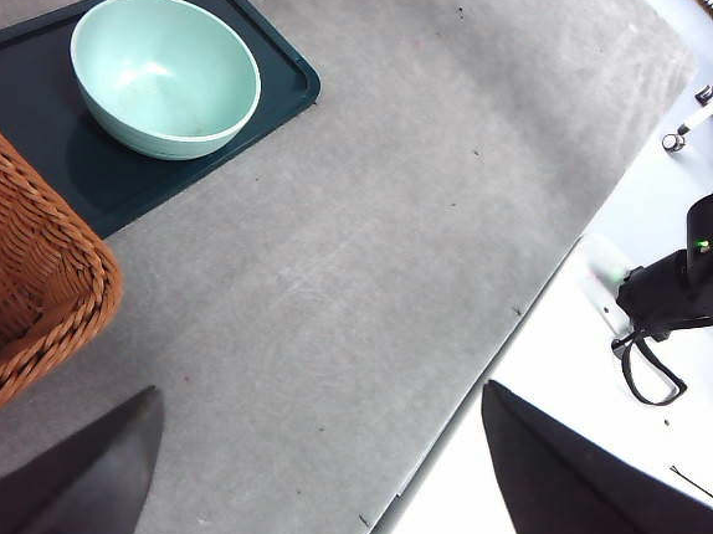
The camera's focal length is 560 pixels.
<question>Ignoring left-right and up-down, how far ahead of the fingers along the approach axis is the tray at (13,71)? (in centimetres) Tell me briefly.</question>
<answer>30.5 centimeters along the approach axis.</answer>
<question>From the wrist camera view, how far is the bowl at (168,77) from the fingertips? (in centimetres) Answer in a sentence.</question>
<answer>I estimate 36.9 centimeters.</answer>
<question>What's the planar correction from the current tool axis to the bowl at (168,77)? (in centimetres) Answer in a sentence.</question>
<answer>You'd move 11.9 centimeters left and 5.3 centimeters up.</answer>
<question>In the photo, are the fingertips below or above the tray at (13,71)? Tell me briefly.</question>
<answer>In the photo, the fingertips are below the tray at (13,71).</answer>
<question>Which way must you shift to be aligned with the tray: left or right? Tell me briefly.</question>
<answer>The tray? left.</answer>
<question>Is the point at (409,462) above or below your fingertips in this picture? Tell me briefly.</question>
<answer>The point at (409,462) appears below the fingertips in the picture.</answer>
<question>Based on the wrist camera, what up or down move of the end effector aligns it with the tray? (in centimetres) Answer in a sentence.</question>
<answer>You need 5.9 centimeters up.</answer>
